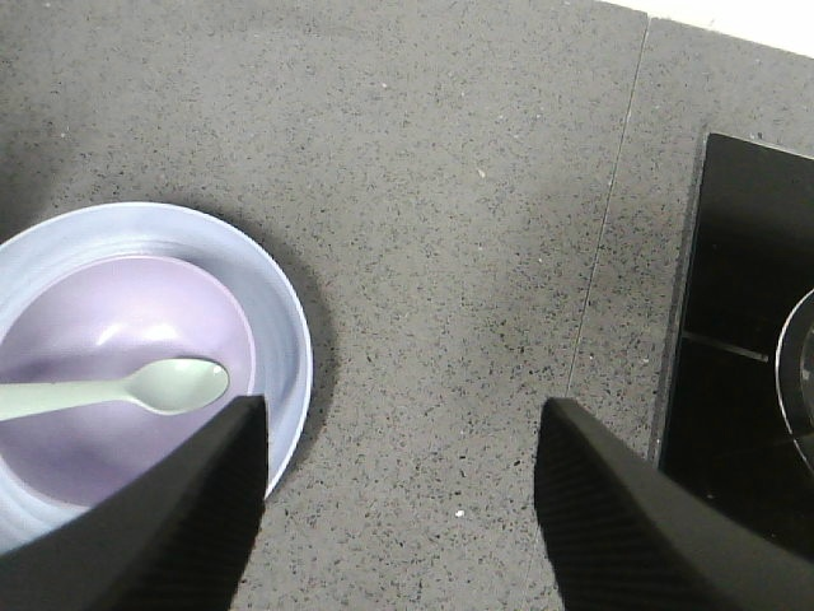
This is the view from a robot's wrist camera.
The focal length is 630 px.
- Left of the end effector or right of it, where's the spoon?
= left
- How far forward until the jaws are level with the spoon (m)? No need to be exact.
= 0.22
